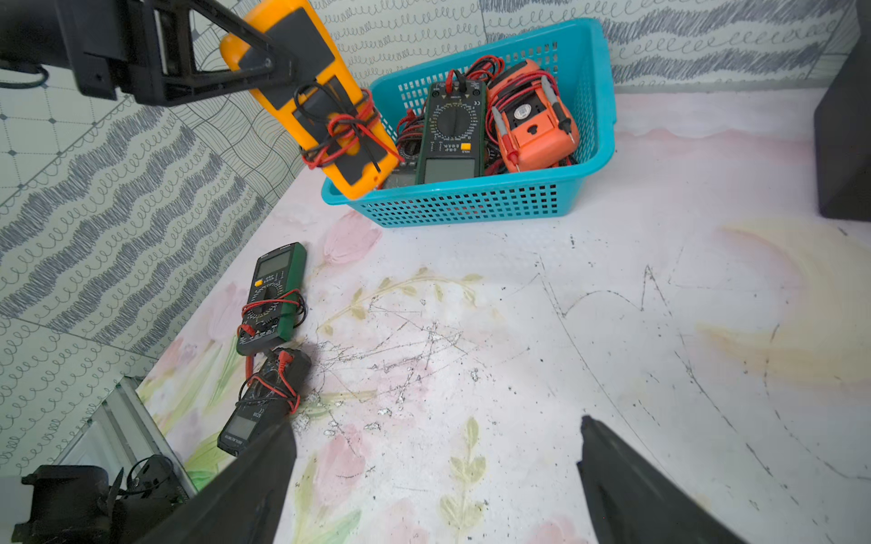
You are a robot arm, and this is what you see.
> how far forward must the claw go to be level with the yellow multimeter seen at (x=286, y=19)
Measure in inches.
Approximately 7.0 inches.
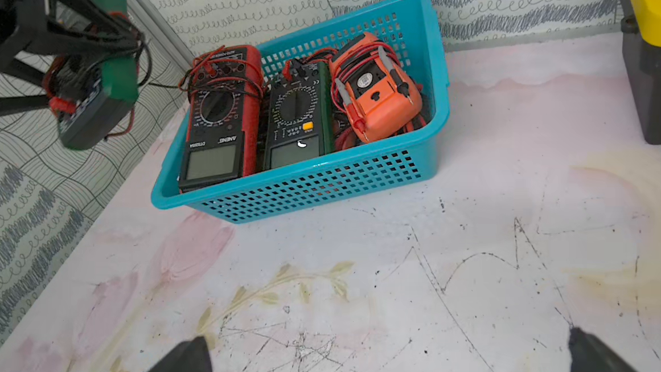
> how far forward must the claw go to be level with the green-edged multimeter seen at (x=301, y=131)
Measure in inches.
Approximately 13.7 inches.
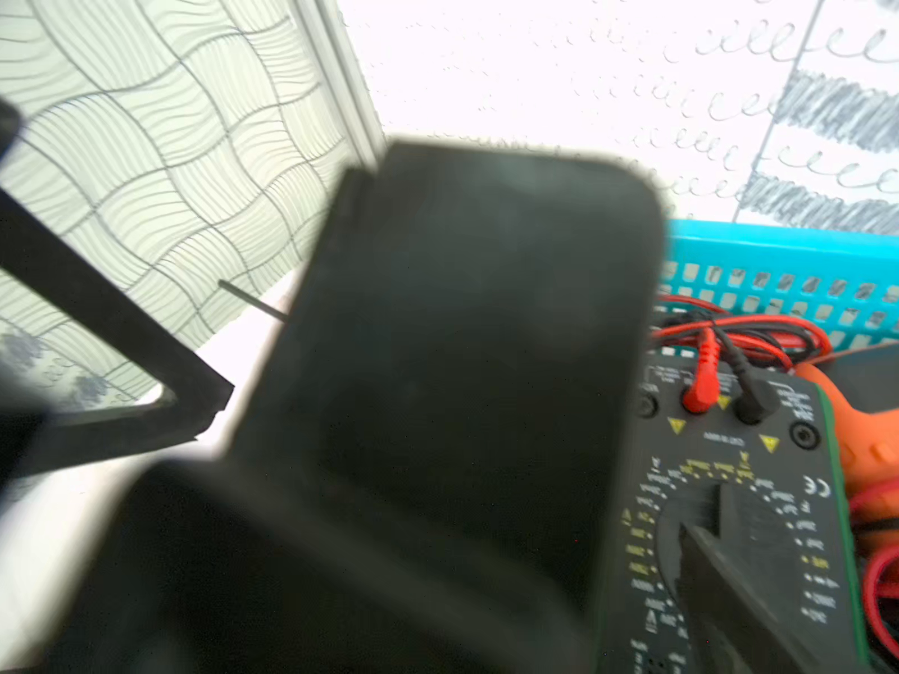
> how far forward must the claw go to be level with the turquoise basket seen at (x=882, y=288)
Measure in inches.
Approximately 4.0 inches.
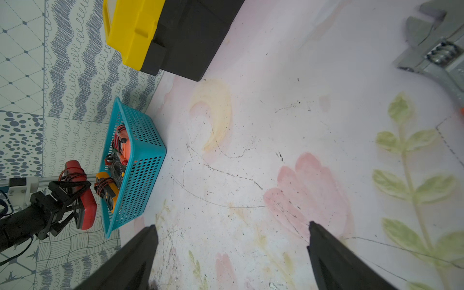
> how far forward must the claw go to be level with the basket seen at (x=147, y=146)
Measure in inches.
Approximately 12.3 inches.
